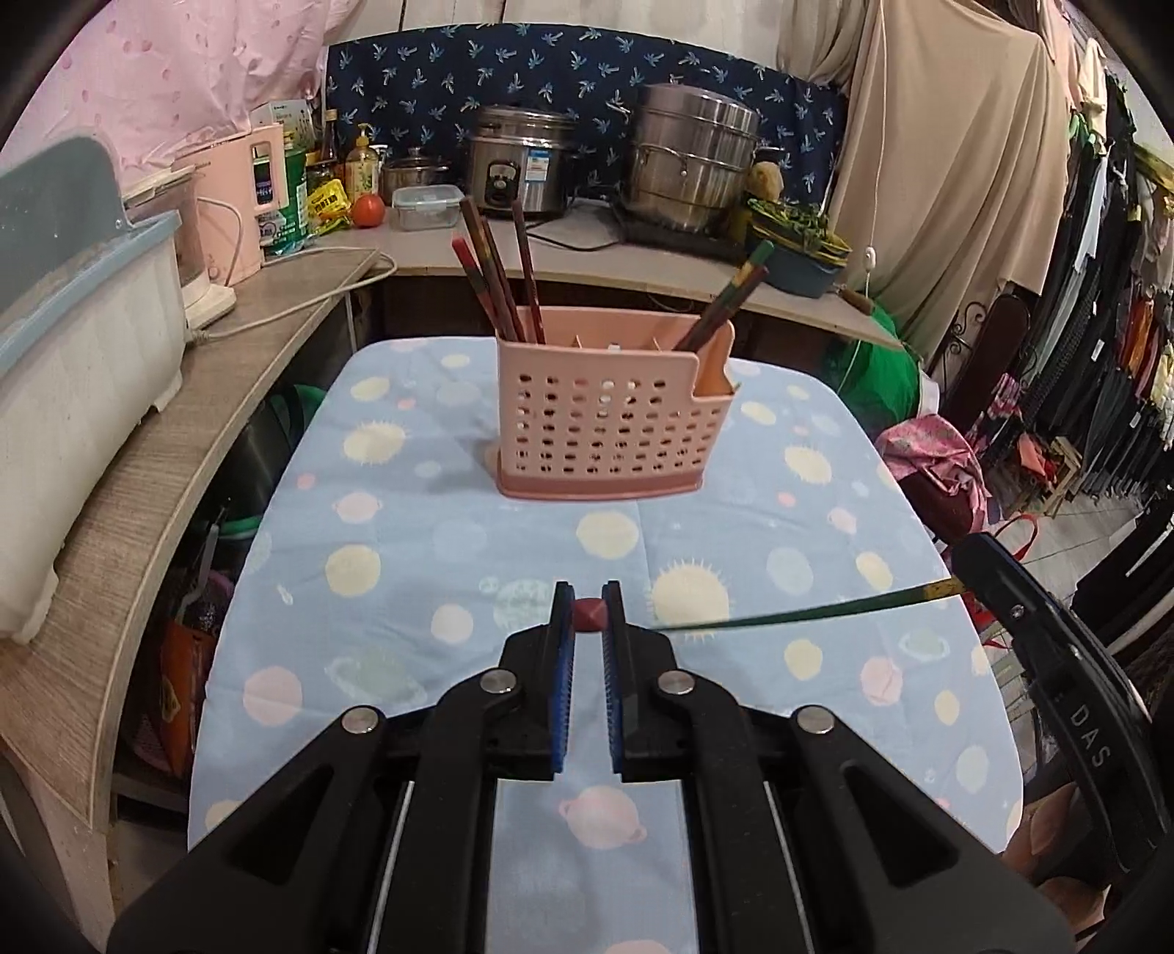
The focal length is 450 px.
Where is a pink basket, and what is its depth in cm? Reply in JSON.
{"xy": [605, 415], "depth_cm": 32.5}
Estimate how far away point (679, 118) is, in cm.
65.1
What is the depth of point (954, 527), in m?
0.890
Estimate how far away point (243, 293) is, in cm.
46.7
